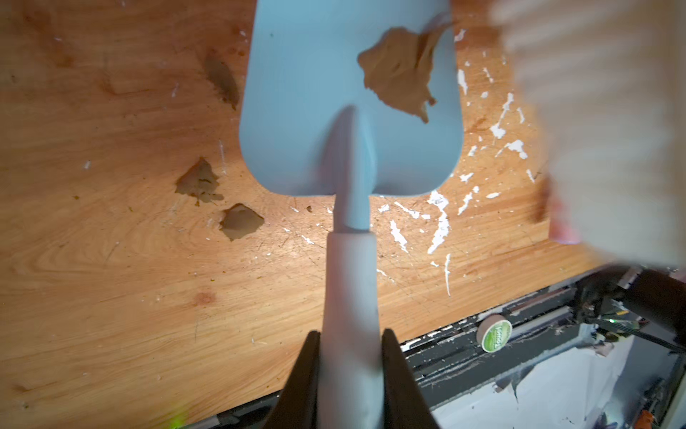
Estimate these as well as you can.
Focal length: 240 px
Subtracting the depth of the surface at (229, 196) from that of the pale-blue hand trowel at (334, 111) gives -7cm.
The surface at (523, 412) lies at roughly 39cm from the camera.
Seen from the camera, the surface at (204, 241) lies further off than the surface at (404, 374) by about 10cm.
